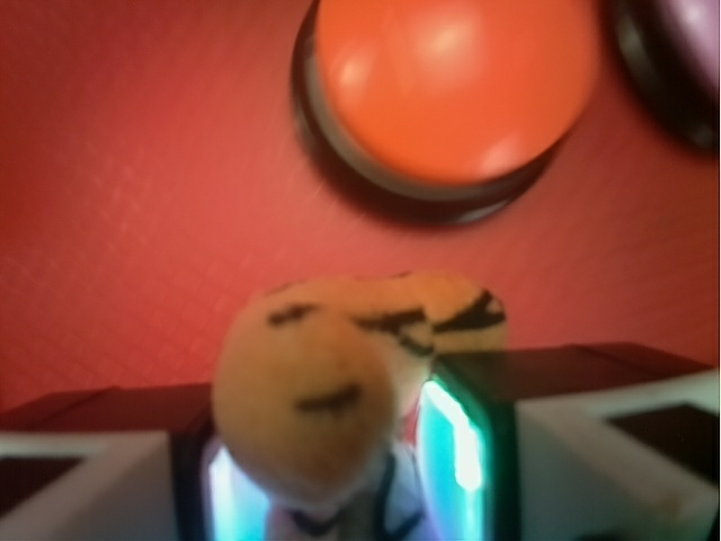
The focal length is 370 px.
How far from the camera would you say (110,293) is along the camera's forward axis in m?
0.130

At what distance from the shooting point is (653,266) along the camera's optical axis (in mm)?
129

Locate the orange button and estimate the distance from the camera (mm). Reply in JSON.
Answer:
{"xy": [451, 85], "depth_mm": 94}

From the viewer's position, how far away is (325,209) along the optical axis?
12.9cm

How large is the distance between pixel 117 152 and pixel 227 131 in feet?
0.135

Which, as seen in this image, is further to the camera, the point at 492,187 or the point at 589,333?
the point at 589,333

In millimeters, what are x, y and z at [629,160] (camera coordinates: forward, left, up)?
(129, -105, 42)

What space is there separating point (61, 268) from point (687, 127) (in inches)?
9.19

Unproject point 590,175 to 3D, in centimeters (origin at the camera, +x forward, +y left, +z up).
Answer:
(12.9, -8.9, 3.6)

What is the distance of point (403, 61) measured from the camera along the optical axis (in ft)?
0.305

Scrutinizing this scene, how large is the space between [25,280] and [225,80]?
10.5cm

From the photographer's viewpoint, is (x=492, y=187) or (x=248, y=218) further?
(x=248, y=218)

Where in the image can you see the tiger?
(338, 395)

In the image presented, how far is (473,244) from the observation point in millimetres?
129

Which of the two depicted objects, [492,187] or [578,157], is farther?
[578,157]

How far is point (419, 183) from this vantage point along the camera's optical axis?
0.100m

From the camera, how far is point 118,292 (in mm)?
130

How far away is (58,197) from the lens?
0.427ft

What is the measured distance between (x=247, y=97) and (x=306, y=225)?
0.051 metres
